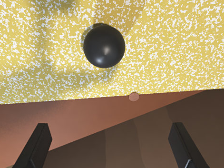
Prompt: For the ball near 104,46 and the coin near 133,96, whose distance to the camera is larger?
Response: coin

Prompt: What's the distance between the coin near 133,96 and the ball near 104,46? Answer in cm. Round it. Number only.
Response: 14

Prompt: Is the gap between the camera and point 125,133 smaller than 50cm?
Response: no

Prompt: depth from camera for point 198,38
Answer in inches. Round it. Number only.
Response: 10

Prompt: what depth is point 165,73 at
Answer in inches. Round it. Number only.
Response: 11

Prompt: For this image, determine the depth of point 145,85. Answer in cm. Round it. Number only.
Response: 29

